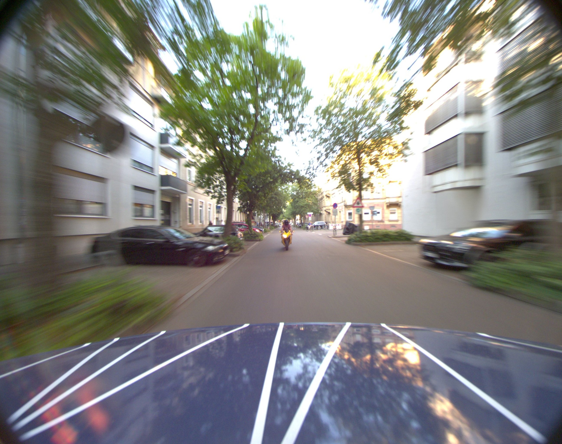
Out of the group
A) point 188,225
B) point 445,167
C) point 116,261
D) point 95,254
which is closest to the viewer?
point 95,254

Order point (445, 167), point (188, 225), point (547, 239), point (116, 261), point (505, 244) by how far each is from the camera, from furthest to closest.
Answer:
point (188, 225) → point (445, 167) → point (116, 261) → point (505, 244) → point (547, 239)

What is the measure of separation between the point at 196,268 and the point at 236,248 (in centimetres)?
239

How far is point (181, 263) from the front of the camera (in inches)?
264

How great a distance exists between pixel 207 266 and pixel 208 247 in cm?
68

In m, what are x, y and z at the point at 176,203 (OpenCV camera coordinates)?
(-8.80, -1.76, 16.44)

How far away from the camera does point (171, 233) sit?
7.48m

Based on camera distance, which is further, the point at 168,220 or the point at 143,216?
the point at 168,220

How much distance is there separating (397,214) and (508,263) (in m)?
30.4

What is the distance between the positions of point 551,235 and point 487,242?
6.71 feet

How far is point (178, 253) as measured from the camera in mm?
6604

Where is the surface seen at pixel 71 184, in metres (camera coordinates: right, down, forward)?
(-8.71, -1.65, 8.15)

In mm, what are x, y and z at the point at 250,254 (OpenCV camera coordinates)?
(-1655, 1588, 10363)

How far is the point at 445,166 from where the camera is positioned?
1356 centimetres

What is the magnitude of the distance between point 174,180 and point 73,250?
7.54 m

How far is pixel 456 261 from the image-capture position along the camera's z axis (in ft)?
18.4

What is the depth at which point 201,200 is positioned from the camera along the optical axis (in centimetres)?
2110

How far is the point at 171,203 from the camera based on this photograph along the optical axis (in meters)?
16.3

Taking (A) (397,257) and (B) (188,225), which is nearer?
(A) (397,257)

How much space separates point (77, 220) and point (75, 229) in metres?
0.38

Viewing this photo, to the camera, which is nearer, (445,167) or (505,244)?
(505,244)

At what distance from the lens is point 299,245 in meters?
13.8

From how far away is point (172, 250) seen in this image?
6.62 meters
